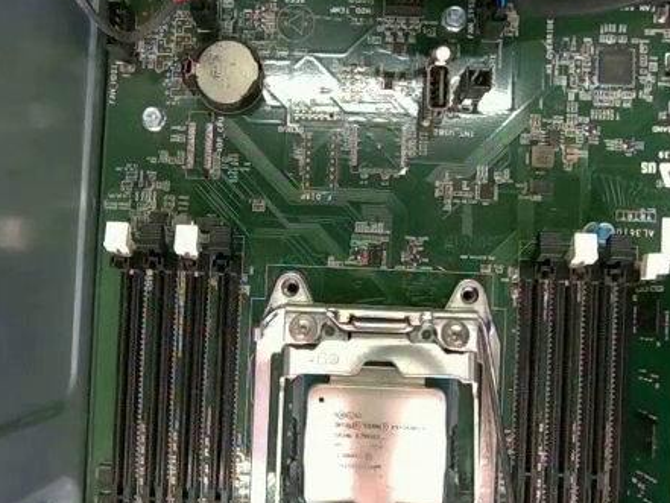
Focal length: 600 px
1. Determine the distance from the lowered cpu cover at x=376, y=325 to the point at x=286, y=236. A rough figure will do. Say it as you would aloud.
four centimetres
2. distance camera the lowered cpu cover at x=376, y=325
A rough figure will do. Say it as you would aloud.
eighteen centimetres
3. Please report the distance between the lens and the motherboard at x=353, y=143. A rough figure will do. Say it as you would aloud.
nineteen centimetres
4. how far is the motherboard at x=353, y=143 from the point at x=503, y=210 in real life
A rough figure will do. Say it as you would aloud.
five centimetres
5. What depth would a depth sensor at the camera report for the point at x=663, y=228? A rough figure will do. Say it as you would aloud.
nineteen centimetres
6. From where this photo was taken, how far away is the point at x=145, y=315? A rough figure will do. Say it as you would aloud.
nineteen centimetres
